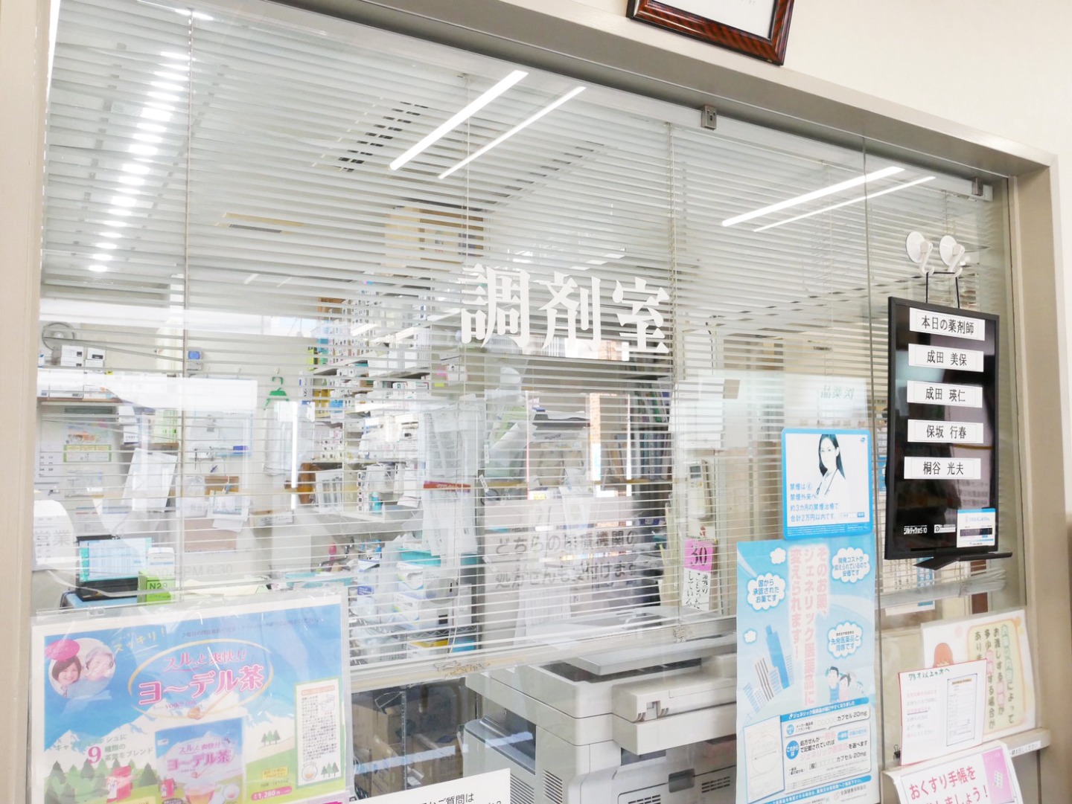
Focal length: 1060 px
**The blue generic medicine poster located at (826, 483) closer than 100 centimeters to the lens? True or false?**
False.

